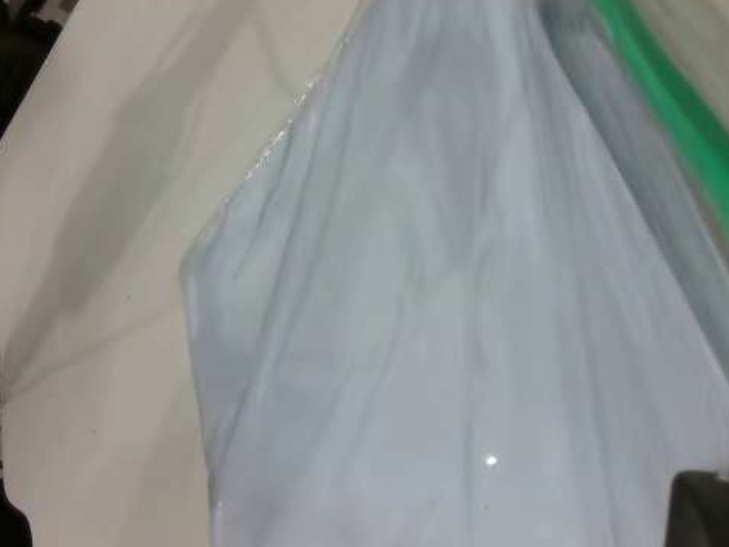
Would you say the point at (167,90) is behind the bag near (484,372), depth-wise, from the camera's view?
Yes.
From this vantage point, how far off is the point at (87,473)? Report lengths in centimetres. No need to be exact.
44 cm.
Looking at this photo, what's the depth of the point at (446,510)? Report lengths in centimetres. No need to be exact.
22 cm.
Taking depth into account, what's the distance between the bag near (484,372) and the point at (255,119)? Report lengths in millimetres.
231 mm.
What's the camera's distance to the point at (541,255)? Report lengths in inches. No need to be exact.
9 in.
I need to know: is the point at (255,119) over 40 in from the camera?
No.
